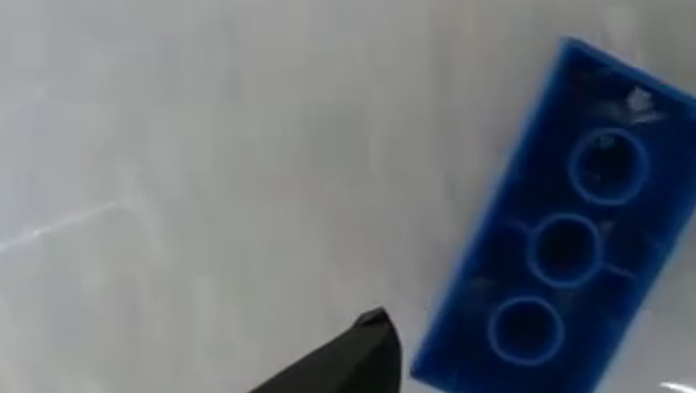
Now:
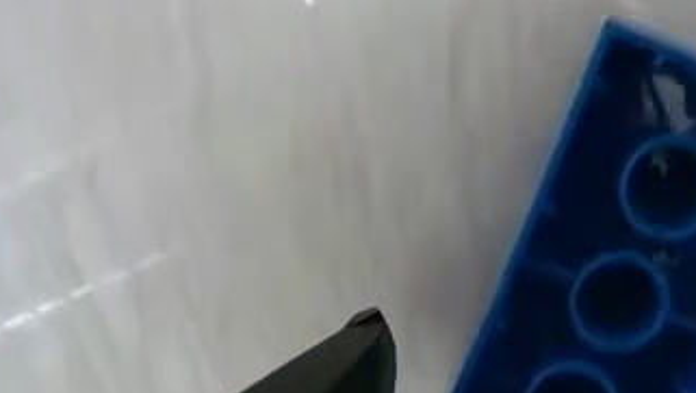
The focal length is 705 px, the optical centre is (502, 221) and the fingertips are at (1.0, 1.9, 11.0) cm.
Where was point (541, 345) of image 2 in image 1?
[505, 281]
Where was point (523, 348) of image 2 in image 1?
[491, 284]
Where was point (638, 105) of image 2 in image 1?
[587, 103]
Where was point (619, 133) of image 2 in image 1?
[571, 123]
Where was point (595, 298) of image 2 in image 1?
[547, 247]
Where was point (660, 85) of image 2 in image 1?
[604, 89]
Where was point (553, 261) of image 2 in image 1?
[517, 218]
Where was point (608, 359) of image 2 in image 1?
[555, 294]
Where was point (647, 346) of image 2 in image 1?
[585, 285]
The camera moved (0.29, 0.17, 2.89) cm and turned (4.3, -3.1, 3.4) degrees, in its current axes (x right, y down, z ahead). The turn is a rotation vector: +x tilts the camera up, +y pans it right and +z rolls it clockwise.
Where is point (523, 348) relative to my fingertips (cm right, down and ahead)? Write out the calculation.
Match in image 1: (491, 284)
Lens distortion: small
Corrected for the turn = (491, 284) rotated by (-4.3, 3.1, -3.4) degrees = (535, 337)
Shift in x = 535 − 523 = 12 px
Pixels from centre = 535 − 502 = 33 px
Depth = (focal length × move right − pixels from centre × move ahead) / shift = (705 × 0.29 − 33 × 2.89) / 12 = (204.45 − 95.37) / 12 = 109.08 / 12 = 9.1 cm
Right of the camera = (x − centre x) × depth / focal length = (523 − 502) × 9.1 / 705 = 0.3 cm
Down from the camera = (y − centre y) × depth / focal length = (348 − 221) × 9.1 / 705 = 1.6 cm
From the fingertips = (right, down, depth) − fingertips = (0.3, 1.6, 9.1) − (1.0, 1.9, 11.0) = (-0.7, -0.3, -1.9) cm
Between the fingers? yes
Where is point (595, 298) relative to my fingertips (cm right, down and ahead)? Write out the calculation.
Match in image 1: (547, 247)
Lens distortion: small
Corrected for the turn = (547, 247) rotated by (-4.3, 3.1, -3.4) degrees = (589, 297)
Shift in x = 589 − 595 = -6 px, too small to triangulate
Estimated depth ≈ 9.5 cm
Right of the camera = (x − centre x) × depth / focal length = (595 − 502) × 9.5 / 705 = 1.3 cm
Down from the camera = (y − centre y) × depth / focal length = (298 − 221) × 9.5 / 705 = 1.0 cm
From the fingertips = (right, down, depth) − fingertips = (1.3, 1.0, 9.5) − (1.0, 1.9, 11.0) = (0.3, -0.9, -1.5) cm
Between the fingers? maybe
